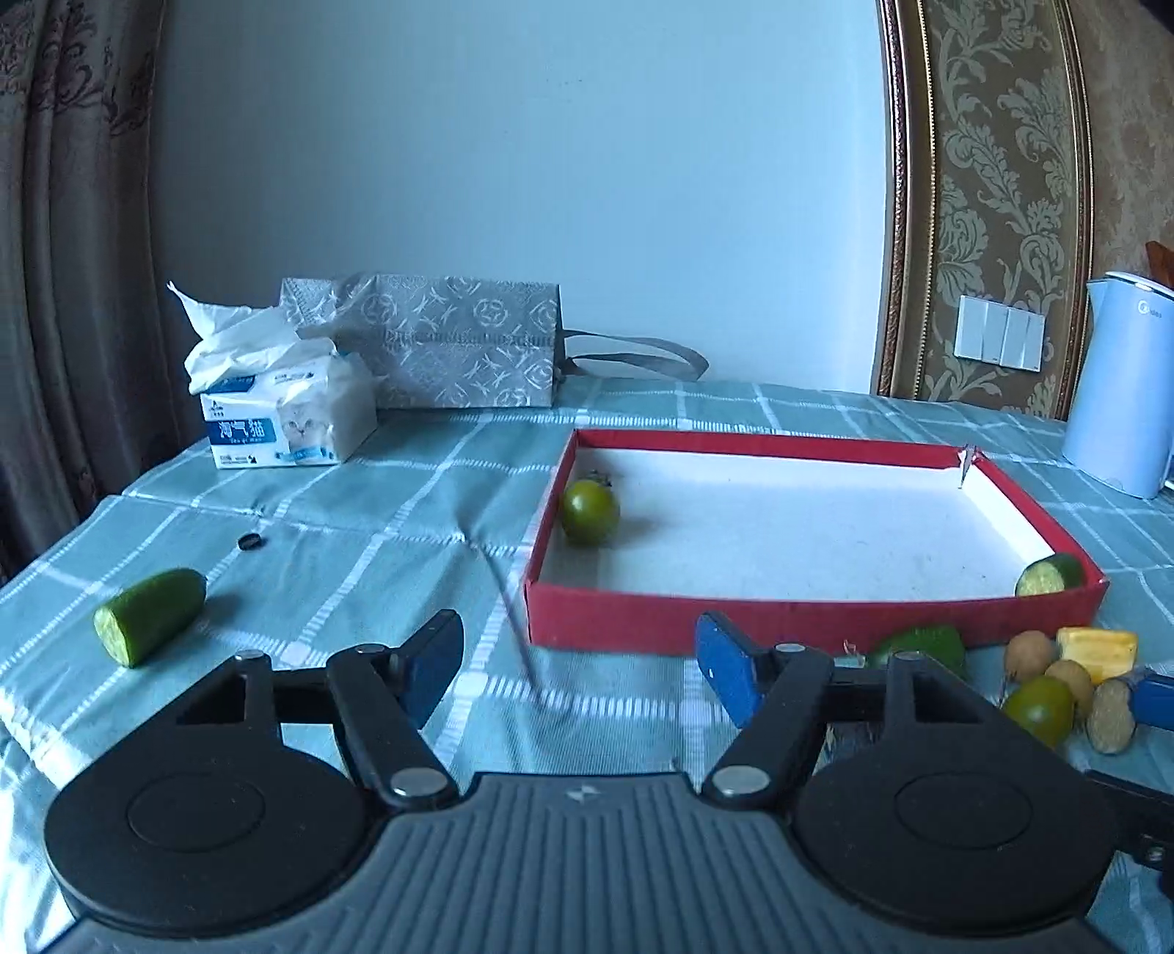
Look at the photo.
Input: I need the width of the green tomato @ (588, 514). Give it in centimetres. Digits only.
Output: 3.2
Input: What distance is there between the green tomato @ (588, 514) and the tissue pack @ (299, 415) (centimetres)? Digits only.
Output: 24.9
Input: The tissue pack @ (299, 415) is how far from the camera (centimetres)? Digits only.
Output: 38.3
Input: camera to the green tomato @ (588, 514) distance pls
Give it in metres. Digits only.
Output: 0.293
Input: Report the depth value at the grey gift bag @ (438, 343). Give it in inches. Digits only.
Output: 19.6
